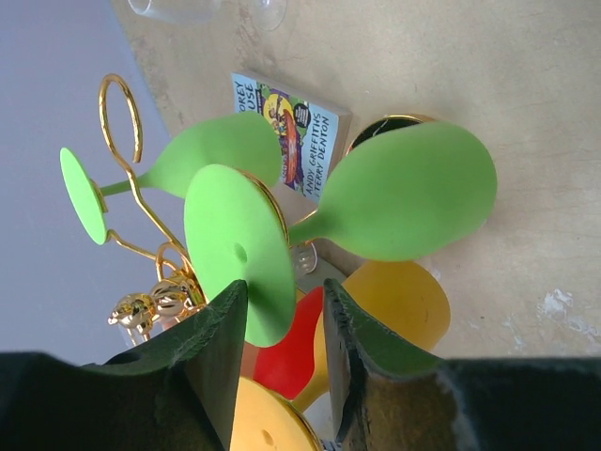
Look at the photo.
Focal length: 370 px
If this photo were turned upside down, which would then appear lower in it: the book at pixel column 310, row 126 or the disc at pixel column 237, row 241?
the book
If someone viewed this photo upside down, would the disc at pixel column 237, row 241 look higher than the book at pixel column 310, row 126 to them?
yes
